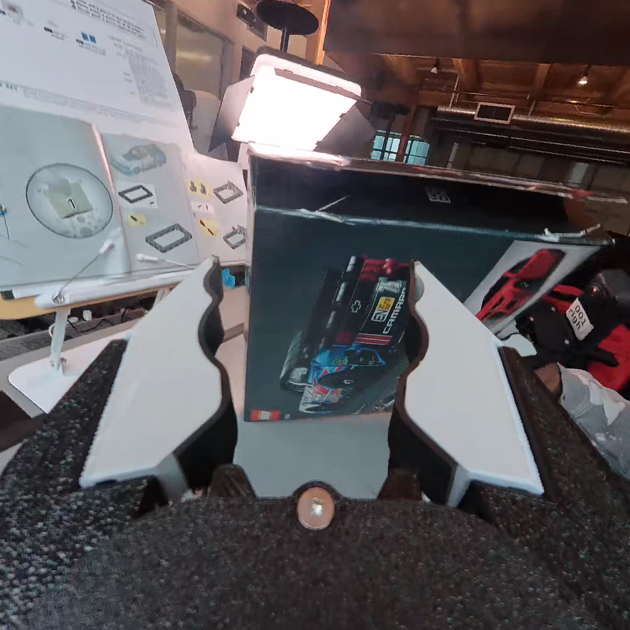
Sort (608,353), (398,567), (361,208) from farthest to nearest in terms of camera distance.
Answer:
(608,353) → (361,208) → (398,567)

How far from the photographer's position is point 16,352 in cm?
155.0

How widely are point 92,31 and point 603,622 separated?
2.206ft

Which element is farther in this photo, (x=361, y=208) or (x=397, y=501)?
(x=361, y=208)

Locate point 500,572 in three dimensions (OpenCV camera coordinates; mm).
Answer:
(25, 35, 47)

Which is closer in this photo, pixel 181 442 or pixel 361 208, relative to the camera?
pixel 181 442

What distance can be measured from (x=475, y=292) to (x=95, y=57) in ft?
1.86

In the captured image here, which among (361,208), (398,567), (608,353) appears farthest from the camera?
(608,353)

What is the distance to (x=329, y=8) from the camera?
12.205ft

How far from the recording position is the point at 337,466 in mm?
453

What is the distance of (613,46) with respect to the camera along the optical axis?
283.2 centimetres

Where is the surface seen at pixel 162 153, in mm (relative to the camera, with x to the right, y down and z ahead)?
(-227, -243, 483)

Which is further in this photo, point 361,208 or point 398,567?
point 361,208

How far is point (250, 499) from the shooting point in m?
0.06

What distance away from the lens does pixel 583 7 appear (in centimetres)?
280.0

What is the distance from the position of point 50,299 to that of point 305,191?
1.145 ft

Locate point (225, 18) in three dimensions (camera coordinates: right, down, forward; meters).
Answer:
(-1.149, -3.831, 4.058)

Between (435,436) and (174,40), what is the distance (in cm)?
514.7

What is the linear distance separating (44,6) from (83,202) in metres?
0.25

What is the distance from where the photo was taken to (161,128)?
1.639ft

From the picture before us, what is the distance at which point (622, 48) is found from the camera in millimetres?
2815

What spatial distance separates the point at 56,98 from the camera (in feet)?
1.28
